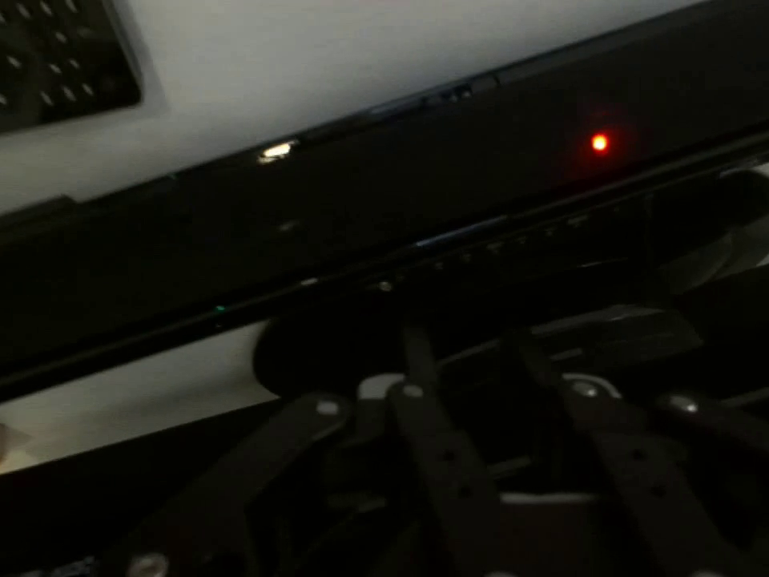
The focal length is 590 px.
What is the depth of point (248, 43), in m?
0.26
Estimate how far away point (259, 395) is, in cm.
46.9
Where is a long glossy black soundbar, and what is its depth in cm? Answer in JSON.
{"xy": [68, 289], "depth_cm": 27.6}
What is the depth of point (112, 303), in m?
0.27
